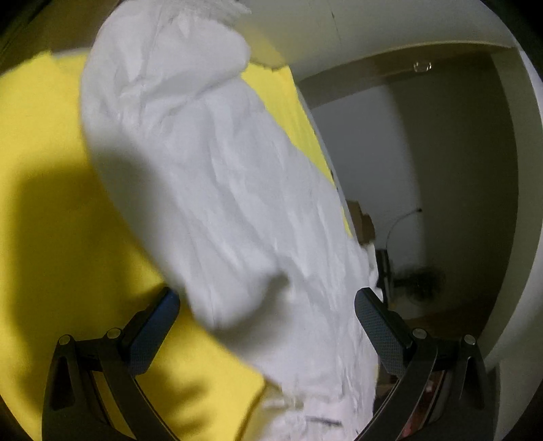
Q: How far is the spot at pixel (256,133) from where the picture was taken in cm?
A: roughly 20.8 cm
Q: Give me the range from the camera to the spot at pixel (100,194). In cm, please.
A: roughly 8.7 cm
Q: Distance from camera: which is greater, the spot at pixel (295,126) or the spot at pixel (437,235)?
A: the spot at pixel (437,235)
